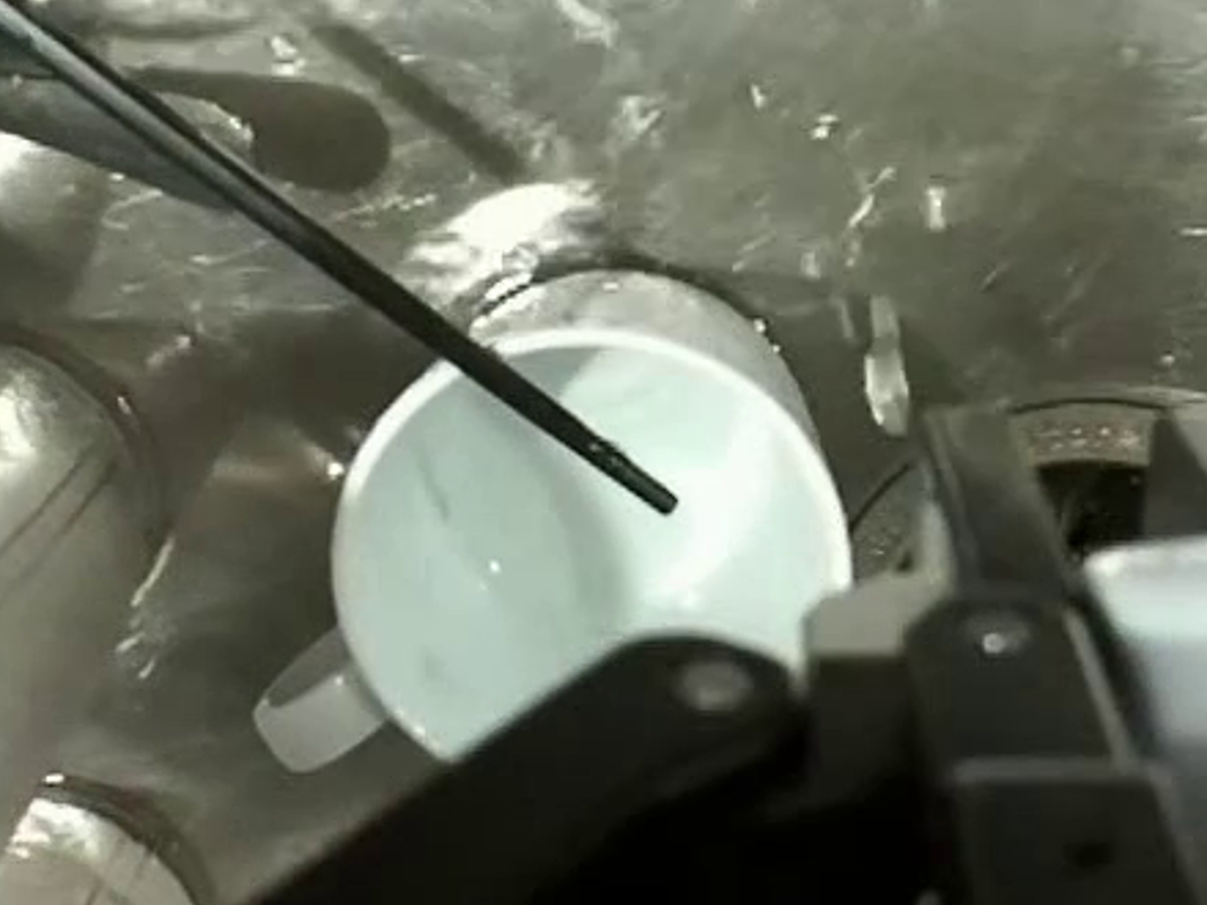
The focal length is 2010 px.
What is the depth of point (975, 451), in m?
0.162
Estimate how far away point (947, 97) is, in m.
0.382
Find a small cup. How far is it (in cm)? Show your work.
Position in the image: (506, 569)
Edge pixels: (334, 569), (809, 427)
Apparent size = √((809 - 334)² + (569 - 427)²) = 496 px
True size ≈ 8.4 cm
Distance from the camera = focal length · true size / apparent size = 2010 · 8.4 / 496 = 34.0 cm
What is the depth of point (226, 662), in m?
0.423
